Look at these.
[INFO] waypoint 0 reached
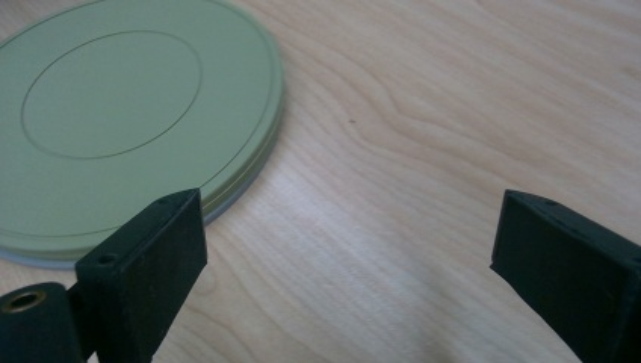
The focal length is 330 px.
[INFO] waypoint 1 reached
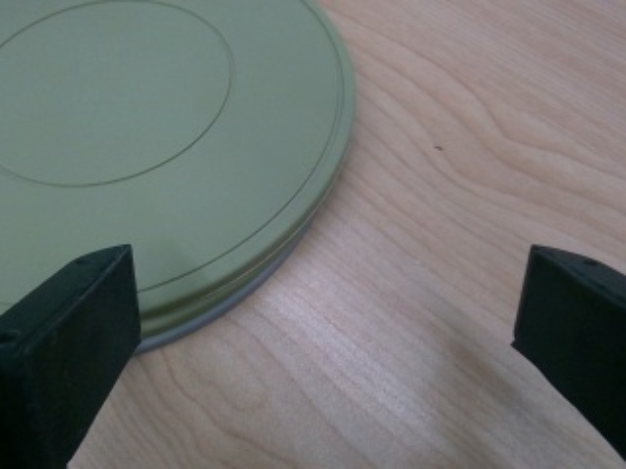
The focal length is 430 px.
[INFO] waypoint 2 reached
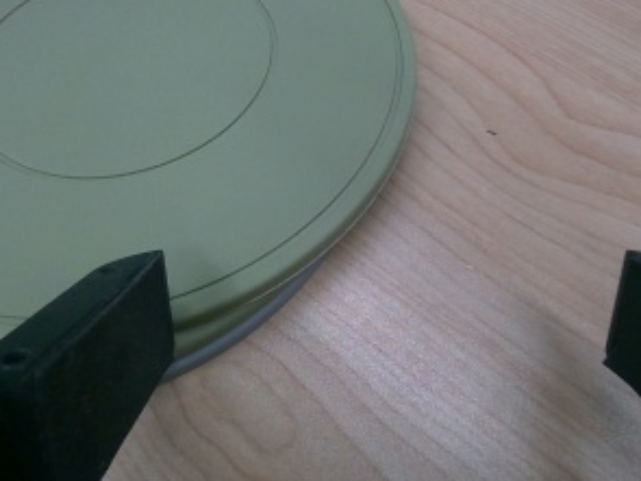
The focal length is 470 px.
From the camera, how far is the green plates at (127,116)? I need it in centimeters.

About 11.0 cm.

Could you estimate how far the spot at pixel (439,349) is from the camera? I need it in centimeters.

The spot at pixel (439,349) sits about 10.9 cm away.

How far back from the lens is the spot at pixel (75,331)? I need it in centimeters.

The depth is 6.4 cm.

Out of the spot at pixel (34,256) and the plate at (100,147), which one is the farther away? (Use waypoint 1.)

The plate at (100,147) is further.

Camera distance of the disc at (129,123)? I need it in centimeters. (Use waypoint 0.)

Approximately 14.9 cm.

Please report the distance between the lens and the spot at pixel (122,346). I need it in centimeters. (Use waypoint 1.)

Maybe 7.8 cm.

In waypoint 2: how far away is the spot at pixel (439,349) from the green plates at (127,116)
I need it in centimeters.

Best guess: 9.0 cm.

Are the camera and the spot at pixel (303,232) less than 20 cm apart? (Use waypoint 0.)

Yes

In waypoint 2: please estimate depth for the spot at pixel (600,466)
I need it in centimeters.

9.6 cm.

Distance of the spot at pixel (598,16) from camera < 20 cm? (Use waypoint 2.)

Yes

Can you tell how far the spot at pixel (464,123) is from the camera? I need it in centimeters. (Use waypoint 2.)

Roughly 13.7 cm.

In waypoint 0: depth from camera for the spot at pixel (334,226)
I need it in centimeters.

Looks like 13.8 cm.

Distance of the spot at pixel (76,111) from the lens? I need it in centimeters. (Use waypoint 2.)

Roughly 11.2 cm.

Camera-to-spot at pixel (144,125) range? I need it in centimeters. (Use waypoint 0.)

It's about 14.9 cm away.

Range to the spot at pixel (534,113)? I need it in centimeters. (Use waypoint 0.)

16.4 cm or so.

